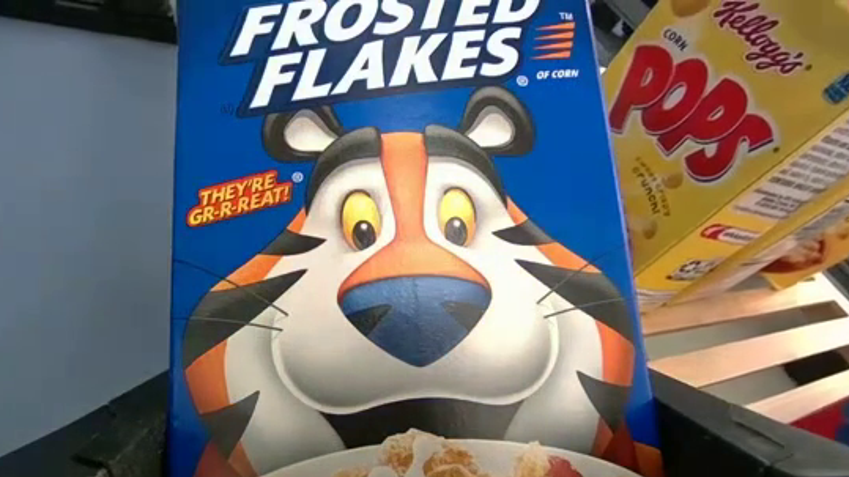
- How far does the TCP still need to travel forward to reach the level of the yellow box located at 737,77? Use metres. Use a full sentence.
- The remaining forward travel before the fingers are even with the yellow box located at 737,77 is 0.068 metres.
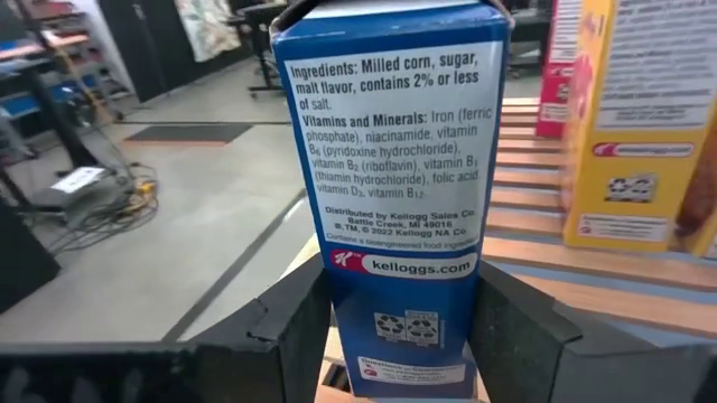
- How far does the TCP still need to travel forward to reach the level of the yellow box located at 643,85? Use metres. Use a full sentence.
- The remaining forward travel before the fingers are even with the yellow box located at 643,85 is 0.051 metres.
